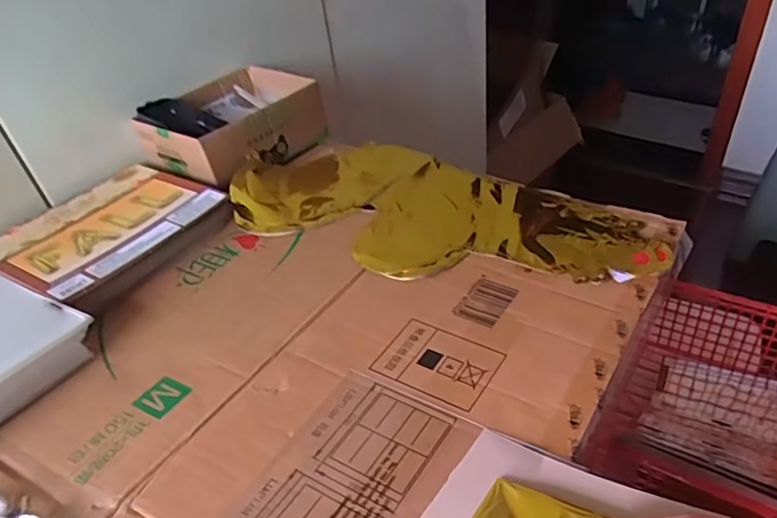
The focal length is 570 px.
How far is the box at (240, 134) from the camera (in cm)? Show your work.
Opposite edges: (148, 161), (320, 91)
Physical span: about 22.6 cm
Span in the image = sqrt((320 - 148)^2 + (161 - 91)^2) = 186 px
Depth = focal length * physical span / span in the image = 570 * 22.6 / 186 = 69.3 cm
